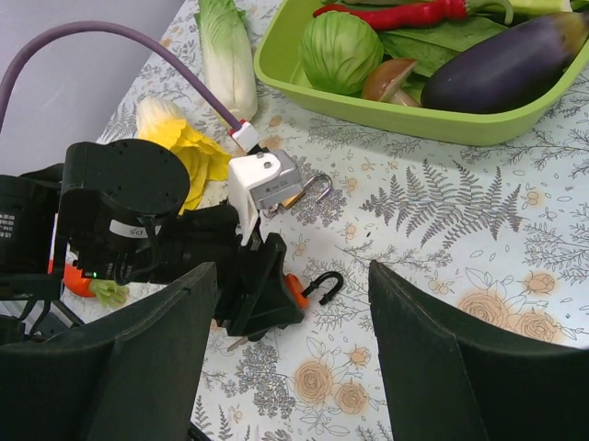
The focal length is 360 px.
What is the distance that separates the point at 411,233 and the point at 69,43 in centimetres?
71.3

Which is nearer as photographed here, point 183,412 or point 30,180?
point 183,412

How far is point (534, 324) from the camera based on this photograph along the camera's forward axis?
30.0 cm

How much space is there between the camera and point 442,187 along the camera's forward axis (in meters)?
0.38

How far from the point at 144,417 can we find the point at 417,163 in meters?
0.38

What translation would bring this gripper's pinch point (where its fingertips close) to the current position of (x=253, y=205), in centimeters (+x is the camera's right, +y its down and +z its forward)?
(-3.0, -3.4, 12.2)

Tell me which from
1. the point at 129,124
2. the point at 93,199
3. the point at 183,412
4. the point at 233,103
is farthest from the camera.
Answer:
the point at 129,124

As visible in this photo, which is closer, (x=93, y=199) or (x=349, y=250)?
(x=93, y=199)

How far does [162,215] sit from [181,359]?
129 millimetres

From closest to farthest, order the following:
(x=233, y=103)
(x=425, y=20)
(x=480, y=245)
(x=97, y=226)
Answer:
1. (x=97, y=226)
2. (x=480, y=245)
3. (x=425, y=20)
4. (x=233, y=103)

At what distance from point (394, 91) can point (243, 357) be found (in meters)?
0.34

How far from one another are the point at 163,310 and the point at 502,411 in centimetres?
7.6

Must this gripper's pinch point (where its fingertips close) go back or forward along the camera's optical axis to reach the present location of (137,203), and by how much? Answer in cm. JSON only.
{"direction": "forward", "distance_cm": 5.7}

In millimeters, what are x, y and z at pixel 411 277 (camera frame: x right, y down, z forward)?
(116, 52, 357)

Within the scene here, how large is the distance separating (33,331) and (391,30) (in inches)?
25.82

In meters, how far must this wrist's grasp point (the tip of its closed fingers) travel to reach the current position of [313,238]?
0.27

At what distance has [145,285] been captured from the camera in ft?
1.67

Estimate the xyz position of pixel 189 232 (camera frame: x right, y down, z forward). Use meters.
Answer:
(-0.085, 0.007, 0.289)

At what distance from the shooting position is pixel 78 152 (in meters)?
0.20

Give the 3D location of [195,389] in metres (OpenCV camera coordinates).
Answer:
(-0.033, 0.055, 0.120)

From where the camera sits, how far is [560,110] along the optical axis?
0.35 metres

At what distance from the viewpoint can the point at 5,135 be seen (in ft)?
2.10

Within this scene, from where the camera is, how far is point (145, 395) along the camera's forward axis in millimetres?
80

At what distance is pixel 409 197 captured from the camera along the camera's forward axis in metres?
0.39

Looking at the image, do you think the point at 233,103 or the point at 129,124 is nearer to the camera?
the point at 233,103

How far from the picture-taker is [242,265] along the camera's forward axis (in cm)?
29.5

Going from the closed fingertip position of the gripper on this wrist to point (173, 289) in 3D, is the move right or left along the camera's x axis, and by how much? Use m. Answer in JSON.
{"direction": "left", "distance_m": 0.036}
